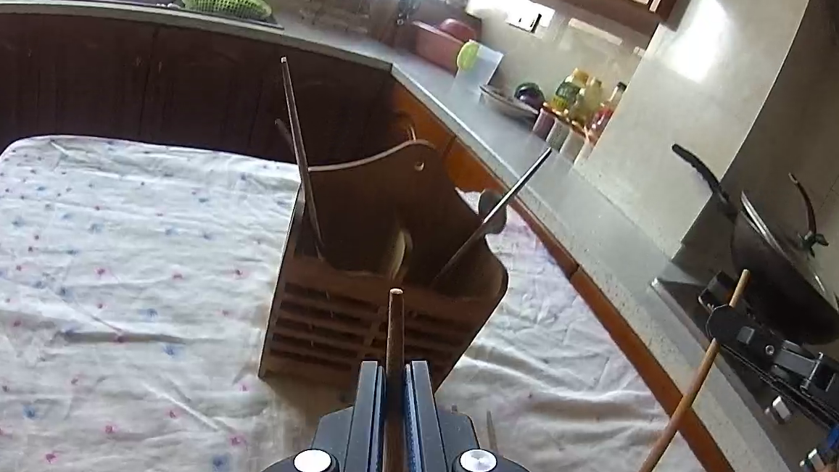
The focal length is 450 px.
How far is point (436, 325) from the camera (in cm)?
30.3
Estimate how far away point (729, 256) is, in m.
0.770
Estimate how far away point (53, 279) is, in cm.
29.3
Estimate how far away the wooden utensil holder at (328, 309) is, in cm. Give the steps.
Actual size ≈ 14.5 cm
Edges: (284, 248), (505, 289)
Apparent size = √((505 − 284)² + (289 − 248)²) = 225 px
Distance = focal length × actual size ÷ apparent size = 450 × 14.5 ÷ 225 = 29.0 cm
